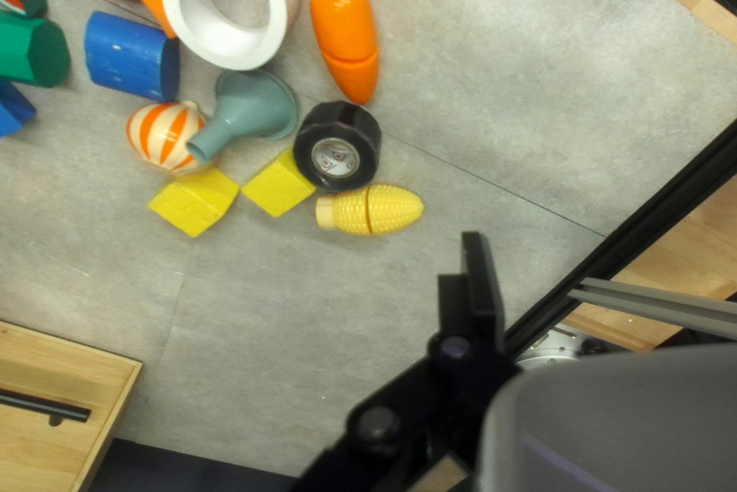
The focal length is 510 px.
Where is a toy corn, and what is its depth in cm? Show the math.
Pixel: (371, 209)
Edge pixels: (315, 211), (423, 208)
Span in the image = √((423 - 315)² + (211 - 208)²) = 108 px
Actual span ≈ 7.9 cm
Depth = focal length · actual span / span in the image = 510 · 7.9 / 108 = 37.3 cm
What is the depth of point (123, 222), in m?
0.419
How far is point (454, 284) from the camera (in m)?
0.134
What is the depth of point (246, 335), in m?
0.524
